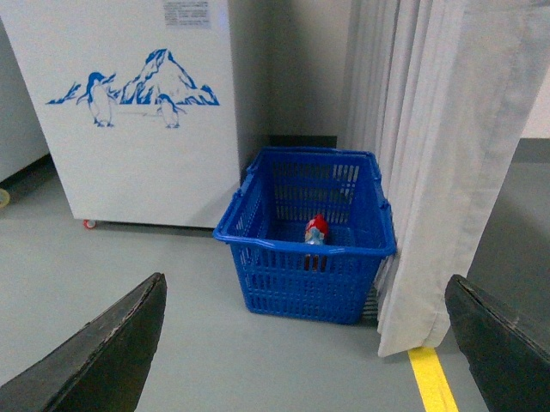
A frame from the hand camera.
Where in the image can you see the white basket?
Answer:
I can't see the white basket here.
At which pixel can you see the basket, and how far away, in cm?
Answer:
(292,275), 66 centimeters
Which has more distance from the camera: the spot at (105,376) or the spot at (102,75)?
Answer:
Between the spot at (102,75) and the spot at (105,376), the one lying at greater depth is the spot at (102,75).
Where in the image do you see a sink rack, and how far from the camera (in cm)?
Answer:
I don't see any sink rack in this image.
